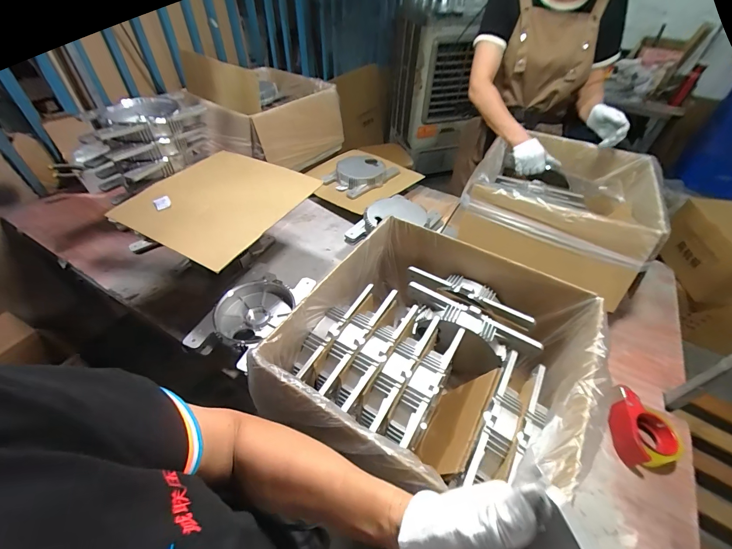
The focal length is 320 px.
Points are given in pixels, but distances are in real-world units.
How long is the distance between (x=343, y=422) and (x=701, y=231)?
6.075 feet

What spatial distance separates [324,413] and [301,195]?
56.0cm

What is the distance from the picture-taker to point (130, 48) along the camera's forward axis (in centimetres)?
111.9

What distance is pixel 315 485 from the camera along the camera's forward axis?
10.88 inches

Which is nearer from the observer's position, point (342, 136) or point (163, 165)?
point (163, 165)

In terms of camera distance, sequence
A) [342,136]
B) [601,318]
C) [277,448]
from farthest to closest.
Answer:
[342,136]
[601,318]
[277,448]

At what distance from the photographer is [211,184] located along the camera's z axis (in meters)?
0.83

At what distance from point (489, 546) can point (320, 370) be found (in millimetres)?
422

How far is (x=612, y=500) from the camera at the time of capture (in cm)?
58.7

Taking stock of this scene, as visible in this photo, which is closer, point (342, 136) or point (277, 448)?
point (277, 448)

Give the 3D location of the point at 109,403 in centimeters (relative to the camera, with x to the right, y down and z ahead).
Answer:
(-17.0, 8.6, 21.5)

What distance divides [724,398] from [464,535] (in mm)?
1932

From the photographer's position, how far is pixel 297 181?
2.787 ft

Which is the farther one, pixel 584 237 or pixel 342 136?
pixel 342 136

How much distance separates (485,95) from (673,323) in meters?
0.86

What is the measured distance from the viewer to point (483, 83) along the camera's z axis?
1.03 m

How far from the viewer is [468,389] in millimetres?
607

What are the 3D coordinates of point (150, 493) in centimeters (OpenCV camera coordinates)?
(-12.8, 13.0, 19.3)

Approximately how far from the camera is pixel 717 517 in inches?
43.32

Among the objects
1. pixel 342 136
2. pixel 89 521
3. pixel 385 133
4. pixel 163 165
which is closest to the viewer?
pixel 89 521

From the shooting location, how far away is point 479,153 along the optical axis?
118.8cm

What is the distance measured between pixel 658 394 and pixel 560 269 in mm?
345

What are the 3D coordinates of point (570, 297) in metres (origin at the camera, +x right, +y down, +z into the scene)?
(0.377, 0.043, 0.598)
